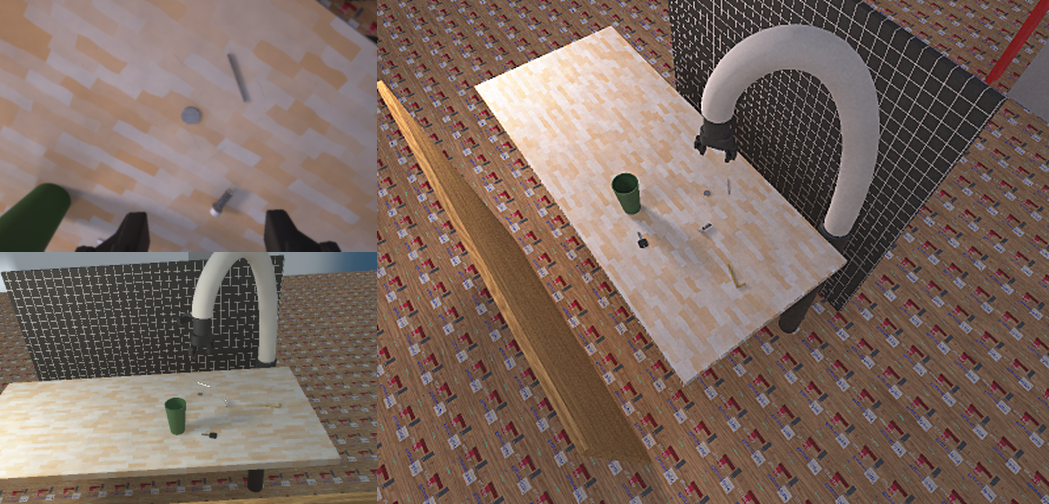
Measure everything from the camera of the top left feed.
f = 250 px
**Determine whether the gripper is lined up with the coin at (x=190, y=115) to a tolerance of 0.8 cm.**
nope

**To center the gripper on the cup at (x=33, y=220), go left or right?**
Hmm, left.

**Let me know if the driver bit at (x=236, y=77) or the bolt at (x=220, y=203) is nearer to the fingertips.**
The driver bit is the closer one.

